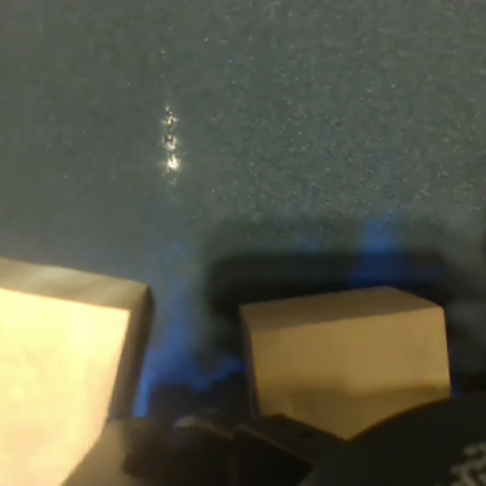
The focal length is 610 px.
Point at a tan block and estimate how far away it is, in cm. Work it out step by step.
Position in the image: (347, 351)
Edges: (253, 376), (446, 350)
Apparent size = √((446 − 253)² + (376 − 350)²) = 195 px
Physical size ≈ 6.0 cm
Distance from the camera = focal length × physical size ÷ apparent size = 610 × 6.0 ÷ 195 = 18.8 cm
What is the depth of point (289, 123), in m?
0.238
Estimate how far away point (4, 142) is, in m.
0.228
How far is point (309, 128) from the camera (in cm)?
23.9
